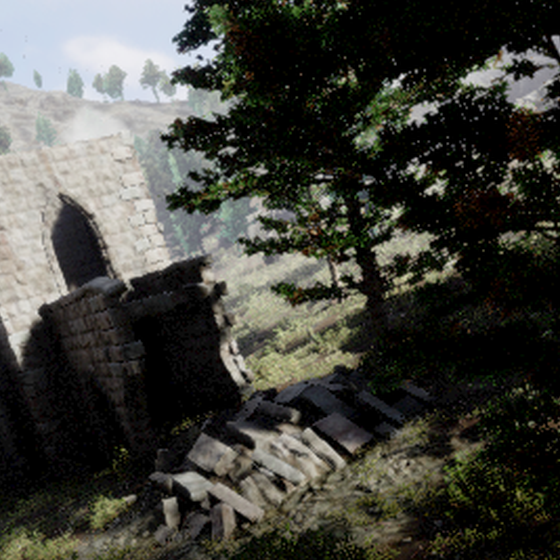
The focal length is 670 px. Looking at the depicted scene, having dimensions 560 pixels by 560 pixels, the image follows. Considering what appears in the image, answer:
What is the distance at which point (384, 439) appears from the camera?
12457mm

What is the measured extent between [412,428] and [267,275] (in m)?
29.8

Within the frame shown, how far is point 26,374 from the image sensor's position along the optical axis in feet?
65.6

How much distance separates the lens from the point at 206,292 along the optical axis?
60.8 ft

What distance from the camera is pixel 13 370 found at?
20917mm

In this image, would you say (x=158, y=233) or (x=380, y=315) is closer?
(x=380, y=315)

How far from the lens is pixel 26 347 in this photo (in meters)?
20.2

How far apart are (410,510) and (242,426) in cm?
491

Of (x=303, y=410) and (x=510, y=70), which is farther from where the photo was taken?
(x=303, y=410)

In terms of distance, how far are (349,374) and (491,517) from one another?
8569mm

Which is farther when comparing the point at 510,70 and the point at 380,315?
the point at 380,315

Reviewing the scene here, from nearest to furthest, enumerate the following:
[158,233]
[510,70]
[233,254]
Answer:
[510,70] < [158,233] < [233,254]

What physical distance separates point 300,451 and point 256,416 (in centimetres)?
226

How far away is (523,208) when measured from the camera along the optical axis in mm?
6258

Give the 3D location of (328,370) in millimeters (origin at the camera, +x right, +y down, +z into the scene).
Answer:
(1310, 2555, 18285)

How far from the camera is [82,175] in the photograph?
2213 centimetres

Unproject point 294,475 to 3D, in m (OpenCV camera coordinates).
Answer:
(0.27, 3.56, 11.75)

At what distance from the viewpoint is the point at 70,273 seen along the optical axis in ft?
88.4

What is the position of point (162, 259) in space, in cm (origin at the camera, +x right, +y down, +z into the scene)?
(-399, -54, 2316)

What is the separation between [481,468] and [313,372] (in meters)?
9.10

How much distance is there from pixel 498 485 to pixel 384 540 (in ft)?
5.72

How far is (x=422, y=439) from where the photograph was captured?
11862 mm

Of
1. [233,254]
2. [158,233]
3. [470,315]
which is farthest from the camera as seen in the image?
[233,254]
